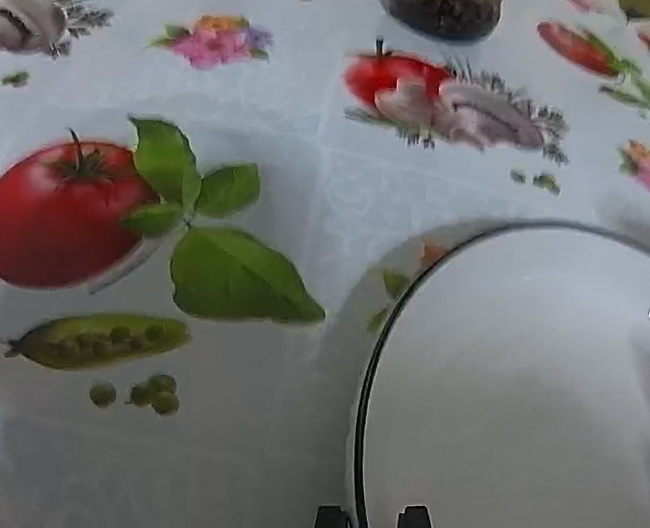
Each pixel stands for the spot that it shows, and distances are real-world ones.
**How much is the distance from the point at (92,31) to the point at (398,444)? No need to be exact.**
25 cm

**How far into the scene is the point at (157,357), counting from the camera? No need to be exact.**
15 cm

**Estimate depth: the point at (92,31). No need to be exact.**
24 cm

